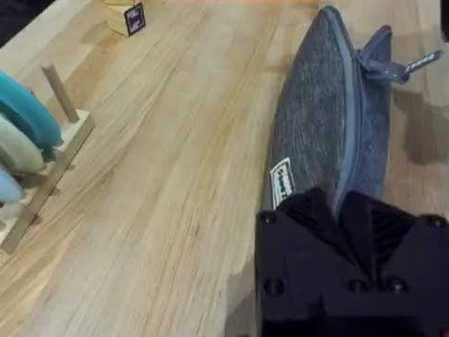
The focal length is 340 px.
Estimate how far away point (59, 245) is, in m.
0.239
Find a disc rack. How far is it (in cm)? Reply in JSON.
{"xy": [70, 150], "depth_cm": 27.7}
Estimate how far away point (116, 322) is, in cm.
21.3
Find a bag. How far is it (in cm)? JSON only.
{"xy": [335, 122], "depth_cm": 22.1}
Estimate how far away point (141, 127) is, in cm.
30.8
